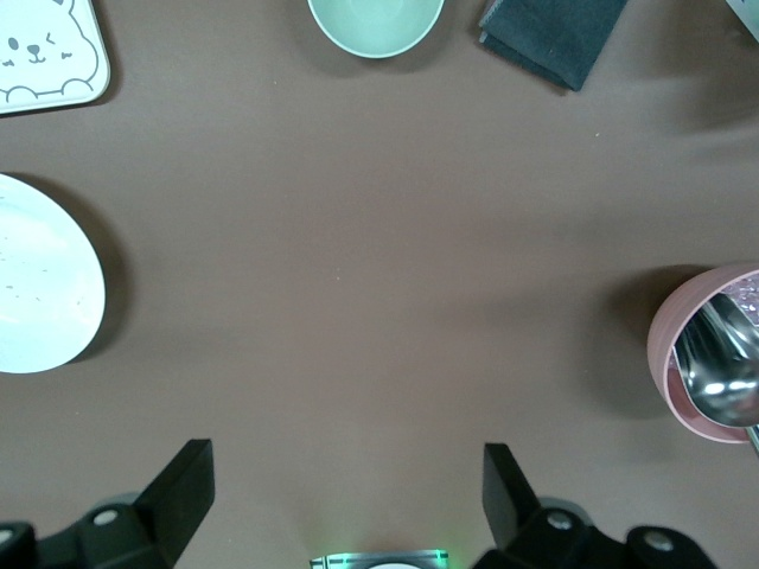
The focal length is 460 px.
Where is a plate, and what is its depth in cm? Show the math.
Location: (51, 273)
Opposite edges: (52, 200), (52, 368)
Apparent span = 368 - 200 = 168 px
Real span ≈ 18.8 cm
Distance = focal length · real span / apparent span = 460 · 18.8 / 168 = 51.5 cm
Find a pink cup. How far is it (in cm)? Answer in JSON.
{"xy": [683, 302], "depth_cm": 46.3}
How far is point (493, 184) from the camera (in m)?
0.489
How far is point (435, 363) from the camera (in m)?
0.555
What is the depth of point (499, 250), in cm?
51.2
